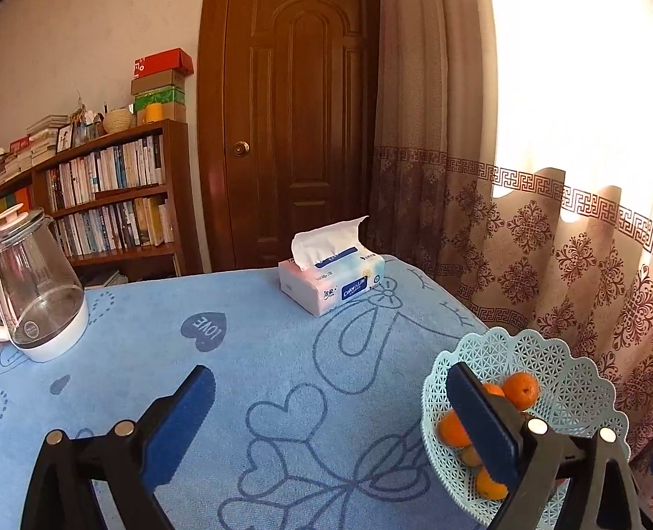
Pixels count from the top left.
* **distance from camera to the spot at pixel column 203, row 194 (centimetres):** 125.5
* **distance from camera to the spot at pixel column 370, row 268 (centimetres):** 40.3
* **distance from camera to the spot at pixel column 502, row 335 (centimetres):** 25.2
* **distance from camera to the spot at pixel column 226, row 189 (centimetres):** 126.4
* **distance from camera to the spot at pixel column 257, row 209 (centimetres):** 132.5
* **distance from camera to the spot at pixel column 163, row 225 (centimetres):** 108.9
